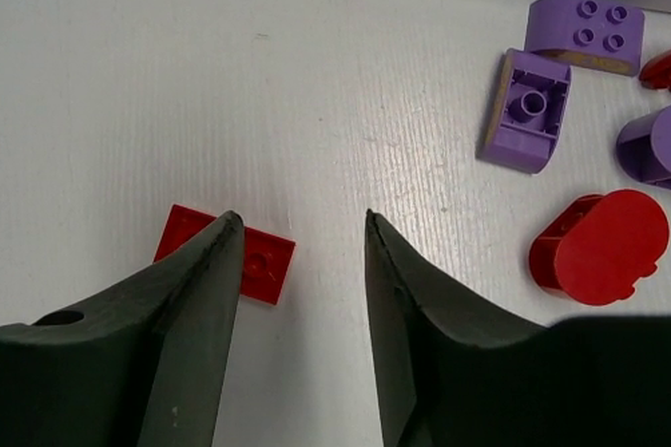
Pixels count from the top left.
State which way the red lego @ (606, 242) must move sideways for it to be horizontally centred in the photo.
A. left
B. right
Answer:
A. left
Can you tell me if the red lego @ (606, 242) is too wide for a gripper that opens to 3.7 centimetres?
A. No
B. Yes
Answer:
B. Yes
